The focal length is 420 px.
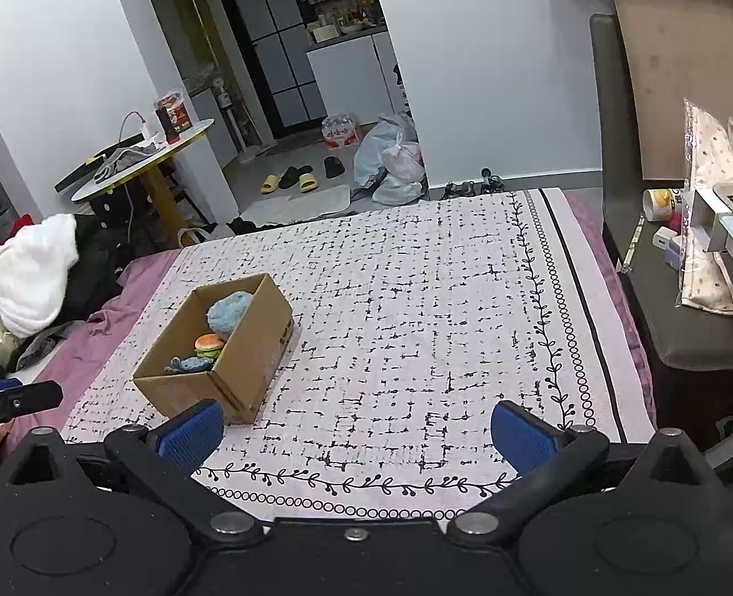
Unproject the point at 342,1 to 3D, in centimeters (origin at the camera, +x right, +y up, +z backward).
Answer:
(-16.6, 220.3, -252.4)

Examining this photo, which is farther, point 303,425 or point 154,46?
point 154,46

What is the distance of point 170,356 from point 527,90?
152.0 centimetres

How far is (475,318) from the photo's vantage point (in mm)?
543

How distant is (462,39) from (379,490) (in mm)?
1525

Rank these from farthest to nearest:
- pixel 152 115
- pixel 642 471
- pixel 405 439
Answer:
pixel 152 115 → pixel 405 439 → pixel 642 471

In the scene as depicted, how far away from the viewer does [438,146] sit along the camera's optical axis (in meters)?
1.64

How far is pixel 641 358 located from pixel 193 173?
2.03 m

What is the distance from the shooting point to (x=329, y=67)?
2.54 meters

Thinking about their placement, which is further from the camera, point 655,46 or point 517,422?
point 655,46

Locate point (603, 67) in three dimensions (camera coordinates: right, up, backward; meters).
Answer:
(0.443, 0.428, -0.598)

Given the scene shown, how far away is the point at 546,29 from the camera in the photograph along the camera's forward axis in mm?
1202

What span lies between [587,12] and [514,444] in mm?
1673

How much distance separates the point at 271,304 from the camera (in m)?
0.56

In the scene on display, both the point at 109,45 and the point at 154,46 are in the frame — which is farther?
the point at 154,46

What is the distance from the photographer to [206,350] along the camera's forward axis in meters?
0.56

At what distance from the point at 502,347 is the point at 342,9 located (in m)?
3.01

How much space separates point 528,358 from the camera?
46.0 cm

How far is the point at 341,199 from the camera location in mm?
2037

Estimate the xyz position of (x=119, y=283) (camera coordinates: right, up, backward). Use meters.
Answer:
(-0.674, 0.041, -0.999)

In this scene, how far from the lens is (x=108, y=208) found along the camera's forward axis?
156.6 centimetres

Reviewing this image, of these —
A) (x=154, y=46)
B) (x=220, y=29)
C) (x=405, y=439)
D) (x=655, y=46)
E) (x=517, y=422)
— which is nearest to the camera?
(x=517, y=422)

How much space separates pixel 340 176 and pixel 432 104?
906 millimetres
